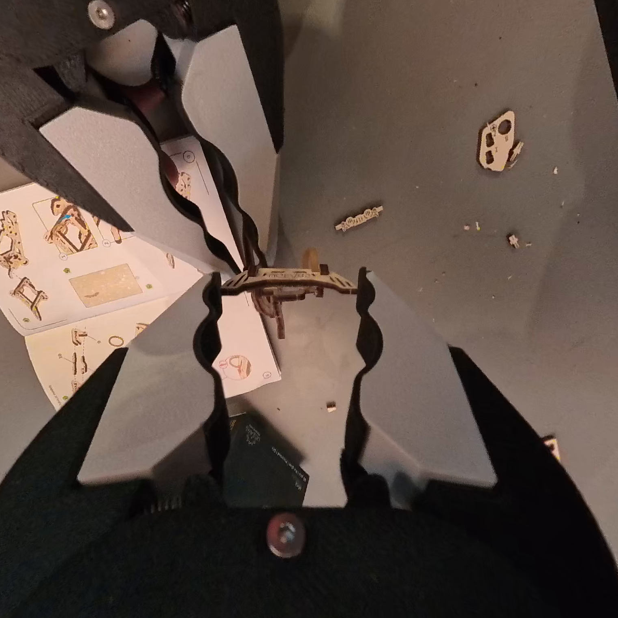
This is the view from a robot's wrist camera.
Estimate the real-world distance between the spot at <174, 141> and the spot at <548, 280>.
27.5 cm
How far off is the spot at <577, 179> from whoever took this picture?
22.7 cm
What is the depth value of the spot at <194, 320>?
9.9 cm
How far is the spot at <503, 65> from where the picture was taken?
19.4 cm
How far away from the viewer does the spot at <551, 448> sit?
33.5 cm
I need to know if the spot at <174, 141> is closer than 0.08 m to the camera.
no
